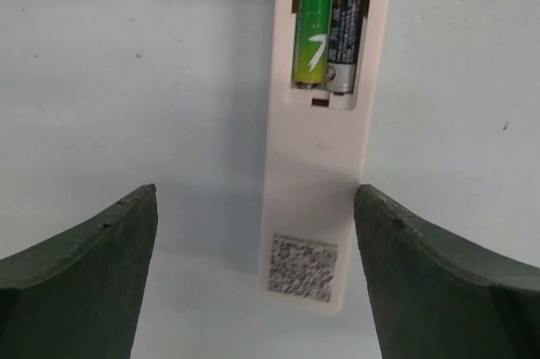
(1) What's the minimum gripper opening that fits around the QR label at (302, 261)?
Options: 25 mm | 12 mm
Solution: 25 mm
